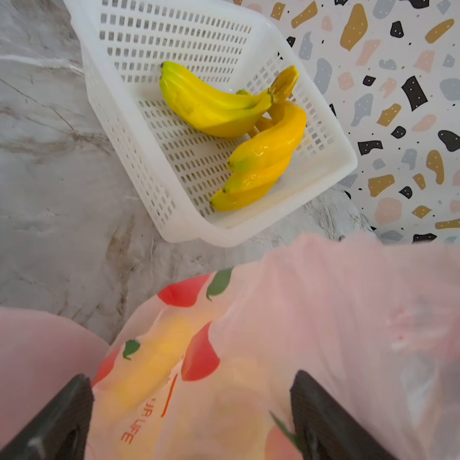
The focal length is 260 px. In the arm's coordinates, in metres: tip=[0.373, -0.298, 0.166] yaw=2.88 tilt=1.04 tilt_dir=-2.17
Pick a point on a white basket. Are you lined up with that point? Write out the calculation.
White basket: pixel (212, 35)
Spot straight below the gripper: (101, 385)
Error right in the image ≈ 0.068 m
Error up in the image ≈ 0.395 m
Image right, in the arm's axes = (cos(yaw), sin(yaw)) = (cos(2.88), sin(2.88)) = (-0.966, 0.259)
Image up, in the arm's axes = (-sin(yaw), cos(yaw)) = (-0.259, -0.966)
Move = error right · image right + error up · image up = 0.068 · (-0.966, 0.259) + 0.395 · (-0.259, -0.966) = (-0.168, -0.364) m
New position = tip + move = (0.373, -0.298) + (-0.168, -0.364) = (0.205, -0.662) m
Distance to move = √((-0.168)² + (-0.364)²) = 0.401 m
Lined up (within 0.02 m)? 0.401 ≥ 0.02, so no
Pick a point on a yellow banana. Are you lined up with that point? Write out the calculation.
Yellow banana: pixel (271, 146)
Spot straight below the gripper: (101, 385)
Error right in the image ≈ 0.128 m
Error up in the image ≈ 0.218 m
Image right, in the arm's axes = (cos(yaw), sin(yaw)) = (cos(2.88), sin(2.88)) = (-0.966, 0.259)
Image up, in the arm's axes = (-sin(yaw), cos(yaw)) = (-0.259, -0.966)
Move = error right · image right + error up · image up = 0.128 · (-0.966, 0.259) + 0.218 · (-0.259, -0.966) = (-0.180, -0.177) m
New position = tip + move = (0.373, -0.298) + (-0.180, -0.177) = (0.193, -0.475) m
Distance to move = √((-0.180)² + (-0.177)²) = 0.252 m
Lined up (within 0.02 m)? 0.252 ≥ 0.02, so no
